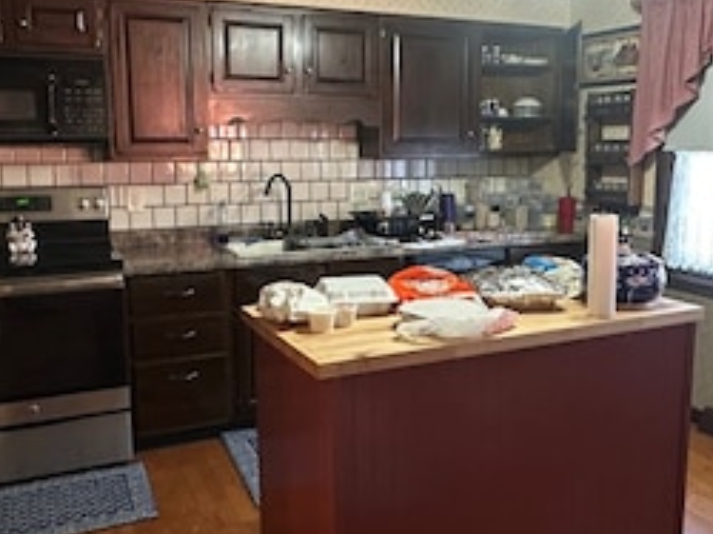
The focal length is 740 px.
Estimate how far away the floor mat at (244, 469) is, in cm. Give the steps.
Opposite edges: (226, 431), (257, 505)
True size ≈ 36.7 cm
Size in the image = √((257 − 226)² + (505 − 431)²) = 80 px
Distance from the camera = focal length × true size ÷ size in the image = 740 × 36.7 ÷ 80 = 339.5 cm
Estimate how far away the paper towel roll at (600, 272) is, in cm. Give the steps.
Opposite edges: (604, 213), (599, 318)
True size ≈ 29.0 cm
Size in the image = √((604 − 599)² + (318 − 213)²) = 105 px
Distance from the camera = focal length × true size ÷ size in the image = 740 × 29.0 ÷ 105 = 204.4 cm
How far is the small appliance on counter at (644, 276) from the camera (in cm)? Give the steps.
Opposite edges: (626, 244), (626, 308)
True size ≈ 18.4 cm
Size in the image = 308 − 244 = 64 px
Distance from the camera = focal length × true size ÷ size in the image = 740 × 18.4 ÷ 64 = 212.7 cm
